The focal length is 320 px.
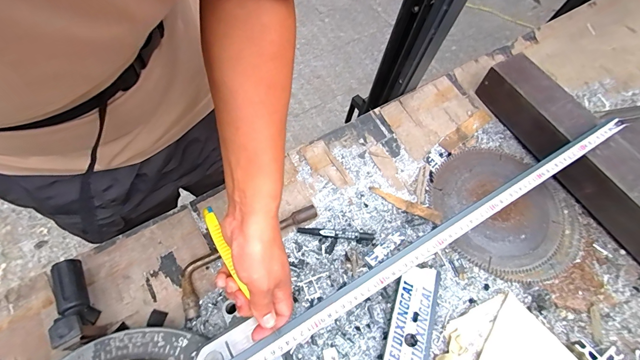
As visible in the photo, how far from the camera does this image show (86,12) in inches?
8.12

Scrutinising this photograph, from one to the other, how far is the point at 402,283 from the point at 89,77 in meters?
0.485

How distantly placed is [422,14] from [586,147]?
34.5cm

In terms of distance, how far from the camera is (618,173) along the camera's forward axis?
1.762 feet

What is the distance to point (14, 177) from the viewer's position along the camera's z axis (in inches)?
18.44

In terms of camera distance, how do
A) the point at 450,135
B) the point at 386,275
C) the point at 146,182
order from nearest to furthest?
the point at 386,275
the point at 146,182
the point at 450,135

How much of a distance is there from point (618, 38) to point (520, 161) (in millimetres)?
437

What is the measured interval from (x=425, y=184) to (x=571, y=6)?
0.749m

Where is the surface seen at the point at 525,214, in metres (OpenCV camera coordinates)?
(0.379, 0.064, 0.595)

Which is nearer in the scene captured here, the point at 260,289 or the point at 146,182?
the point at 260,289

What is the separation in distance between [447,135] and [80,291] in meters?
0.691

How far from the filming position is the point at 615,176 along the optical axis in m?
0.535

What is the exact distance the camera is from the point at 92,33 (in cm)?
22.3

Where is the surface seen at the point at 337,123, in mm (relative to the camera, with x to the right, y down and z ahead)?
(82, -266, 1510)

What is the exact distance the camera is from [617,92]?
2.359 ft

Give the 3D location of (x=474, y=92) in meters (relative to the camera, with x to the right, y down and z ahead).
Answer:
(0.338, -0.192, 0.707)

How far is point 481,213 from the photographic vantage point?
1.544ft

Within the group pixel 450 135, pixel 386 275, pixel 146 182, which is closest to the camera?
pixel 386 275

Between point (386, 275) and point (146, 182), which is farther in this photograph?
point (146, 182)

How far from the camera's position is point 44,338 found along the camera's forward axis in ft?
1.602

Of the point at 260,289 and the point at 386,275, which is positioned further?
the point at 386,275

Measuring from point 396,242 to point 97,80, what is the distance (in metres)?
0.477

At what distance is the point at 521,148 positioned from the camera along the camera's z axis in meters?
0.661
